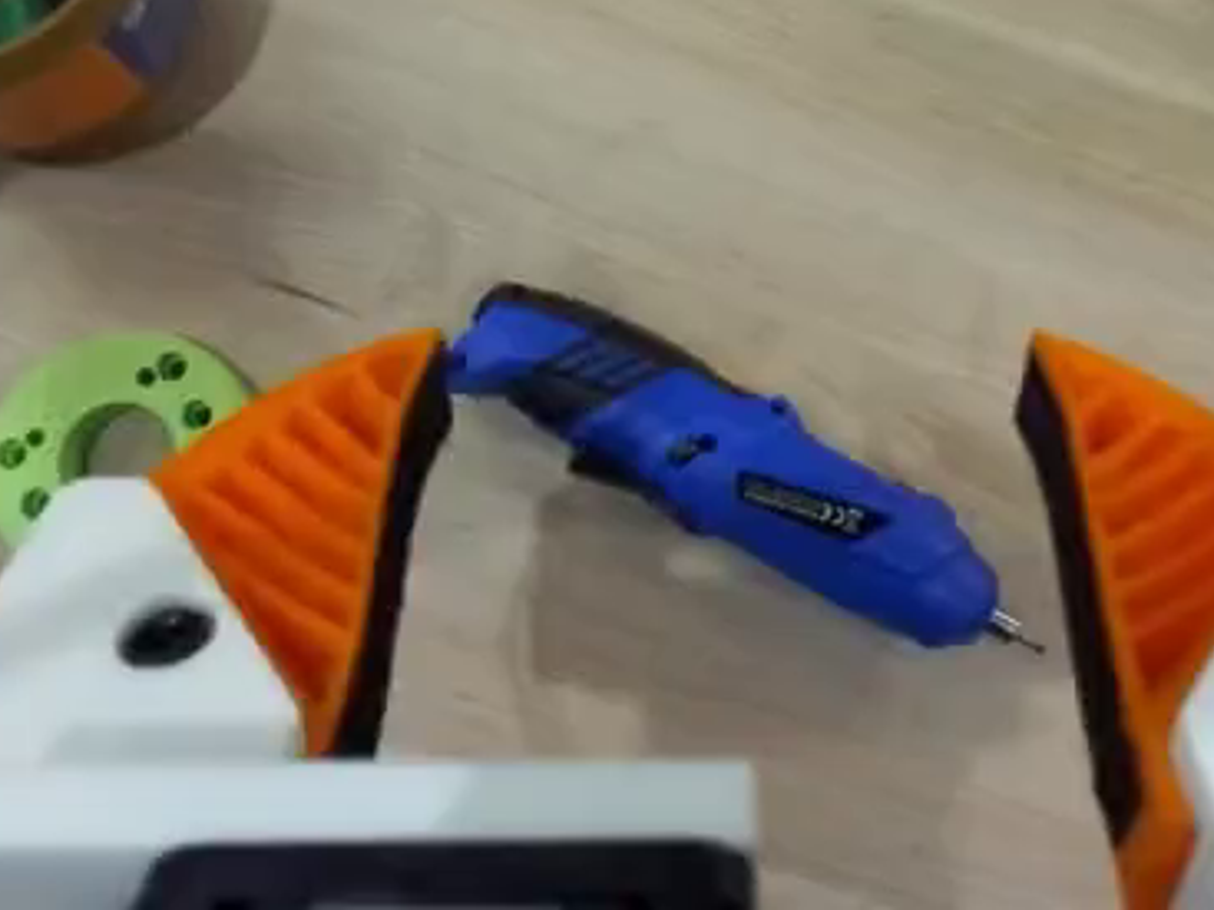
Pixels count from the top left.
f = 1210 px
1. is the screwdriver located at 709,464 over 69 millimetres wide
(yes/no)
No.
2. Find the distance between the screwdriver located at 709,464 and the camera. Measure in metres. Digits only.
0.396
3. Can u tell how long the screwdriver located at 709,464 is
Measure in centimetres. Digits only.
20.0
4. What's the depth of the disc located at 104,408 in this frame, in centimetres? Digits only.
41.1
